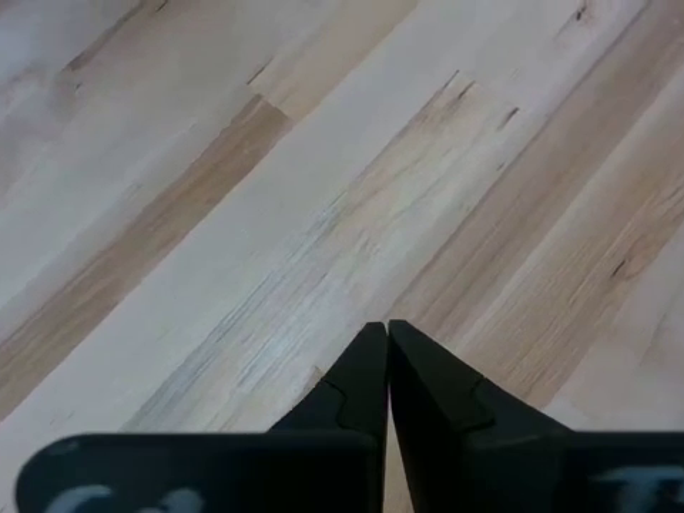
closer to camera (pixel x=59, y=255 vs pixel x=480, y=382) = pixel x=480, y=382
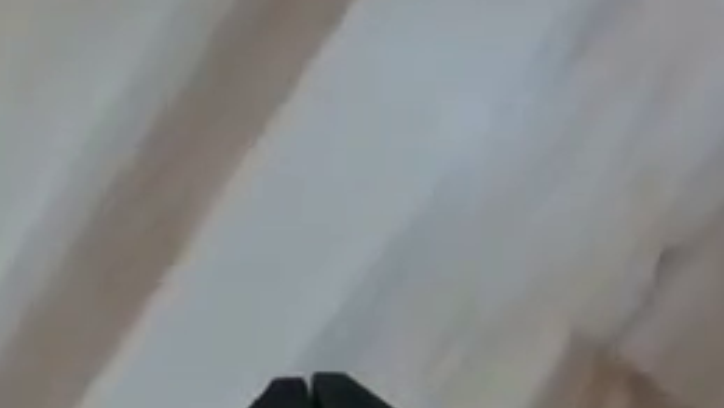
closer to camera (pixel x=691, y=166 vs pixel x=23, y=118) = pixel x=691, y=166
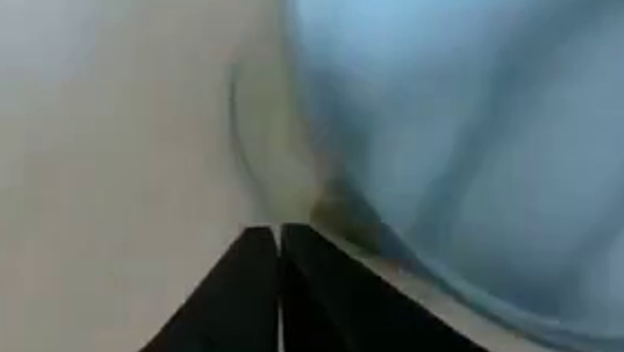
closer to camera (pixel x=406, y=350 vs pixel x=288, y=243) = pixel x=406, y=350
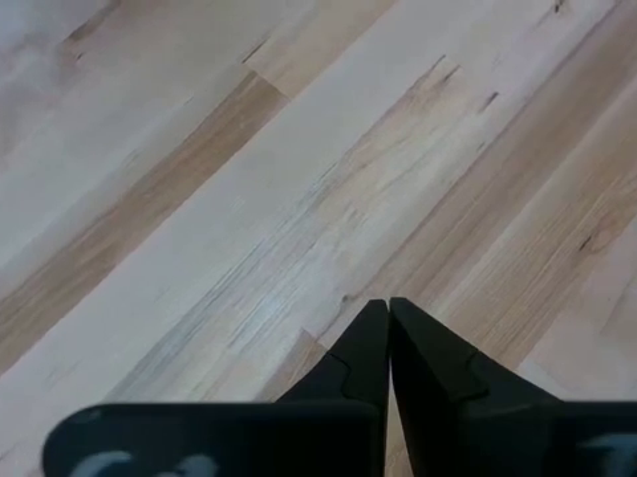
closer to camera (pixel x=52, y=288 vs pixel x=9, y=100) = pixel x=52, y=288
